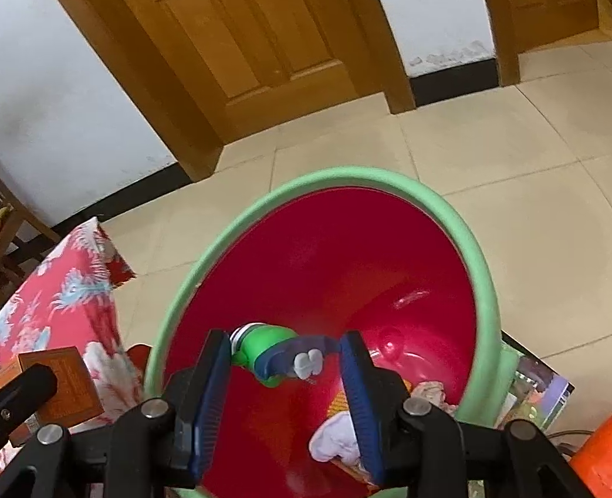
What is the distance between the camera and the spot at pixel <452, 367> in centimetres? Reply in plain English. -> Roughly 36.0 cm from the viewpoint.
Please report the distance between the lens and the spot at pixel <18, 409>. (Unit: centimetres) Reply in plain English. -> About 11.1 cm from the camera.
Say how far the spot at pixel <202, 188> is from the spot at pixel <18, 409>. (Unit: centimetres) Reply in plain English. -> Just about 144.1 cm.
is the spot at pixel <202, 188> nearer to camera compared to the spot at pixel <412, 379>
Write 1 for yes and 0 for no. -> 0
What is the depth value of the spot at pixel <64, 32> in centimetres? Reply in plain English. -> Maybe 95.8 cm.
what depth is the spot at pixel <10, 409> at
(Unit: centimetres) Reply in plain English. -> Somewhere near 10.7 cm.
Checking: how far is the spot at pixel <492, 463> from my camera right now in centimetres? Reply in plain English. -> Around 6.4 cm.
